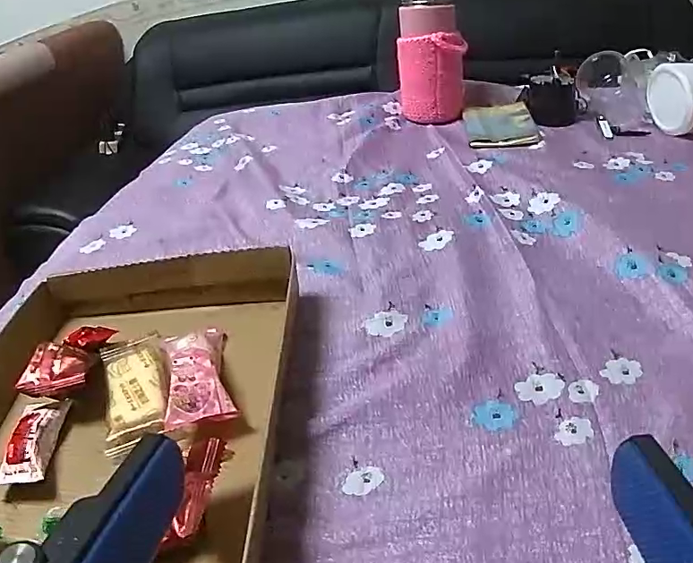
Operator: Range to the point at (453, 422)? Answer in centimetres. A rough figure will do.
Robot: 27 cm, roughly.
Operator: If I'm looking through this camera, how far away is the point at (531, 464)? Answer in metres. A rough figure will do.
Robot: The camera is 0.24 m from the point at (531, 464).
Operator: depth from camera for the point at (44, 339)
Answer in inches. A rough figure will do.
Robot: The point at (44, 339) sits about 14 in away.
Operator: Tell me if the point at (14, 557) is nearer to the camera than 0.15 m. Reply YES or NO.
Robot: YES
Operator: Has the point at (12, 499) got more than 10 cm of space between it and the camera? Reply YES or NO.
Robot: YES
